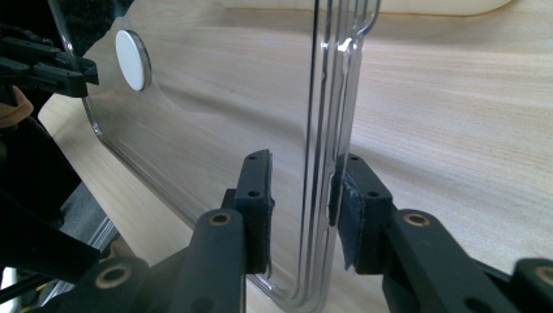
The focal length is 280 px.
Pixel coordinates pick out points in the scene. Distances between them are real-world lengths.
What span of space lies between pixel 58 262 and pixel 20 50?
1.267ft

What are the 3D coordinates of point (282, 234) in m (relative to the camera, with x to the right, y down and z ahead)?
(0.004, 0.042, 0.154)

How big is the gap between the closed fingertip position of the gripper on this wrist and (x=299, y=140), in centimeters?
7.5

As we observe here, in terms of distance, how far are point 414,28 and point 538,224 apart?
136 mm

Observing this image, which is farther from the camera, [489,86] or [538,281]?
[489,86]

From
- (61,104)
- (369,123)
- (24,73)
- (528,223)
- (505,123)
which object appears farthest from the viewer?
(61,104)

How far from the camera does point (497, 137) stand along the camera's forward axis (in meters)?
0.135

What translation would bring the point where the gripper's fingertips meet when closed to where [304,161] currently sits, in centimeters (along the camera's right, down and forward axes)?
(0.9, -0.6, 6.1)

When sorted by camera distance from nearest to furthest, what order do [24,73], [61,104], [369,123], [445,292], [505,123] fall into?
[445,292]
[505,123]
[369,123]
[24,73]
[61,104]

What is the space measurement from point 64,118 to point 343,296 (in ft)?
1.496

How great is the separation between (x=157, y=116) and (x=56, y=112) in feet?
0.865

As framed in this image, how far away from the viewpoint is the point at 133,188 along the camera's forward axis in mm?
252

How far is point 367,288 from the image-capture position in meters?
0.132

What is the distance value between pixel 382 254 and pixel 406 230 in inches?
0.51

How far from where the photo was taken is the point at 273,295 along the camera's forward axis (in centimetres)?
14.3

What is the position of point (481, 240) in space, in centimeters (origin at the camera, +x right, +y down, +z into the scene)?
(8.8, 3.6, 12.0)

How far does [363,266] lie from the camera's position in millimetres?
76

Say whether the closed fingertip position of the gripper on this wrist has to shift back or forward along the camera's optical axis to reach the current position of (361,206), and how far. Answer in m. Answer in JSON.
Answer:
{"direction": "back", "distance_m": 0.039}

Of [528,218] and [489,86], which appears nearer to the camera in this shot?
[528,218]

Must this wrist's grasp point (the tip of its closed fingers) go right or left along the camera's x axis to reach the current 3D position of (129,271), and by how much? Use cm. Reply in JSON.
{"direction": "left", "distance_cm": 3.8}

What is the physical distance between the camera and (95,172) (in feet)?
0.970

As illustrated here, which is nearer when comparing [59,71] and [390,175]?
[390,175]

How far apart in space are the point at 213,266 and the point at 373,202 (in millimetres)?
42

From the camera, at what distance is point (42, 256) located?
47.2 cm

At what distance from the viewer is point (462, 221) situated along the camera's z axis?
0.126 metres

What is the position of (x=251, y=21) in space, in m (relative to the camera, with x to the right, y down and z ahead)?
(-0.025, -0.139, 0.288)

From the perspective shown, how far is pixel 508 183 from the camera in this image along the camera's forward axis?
4.91 inches
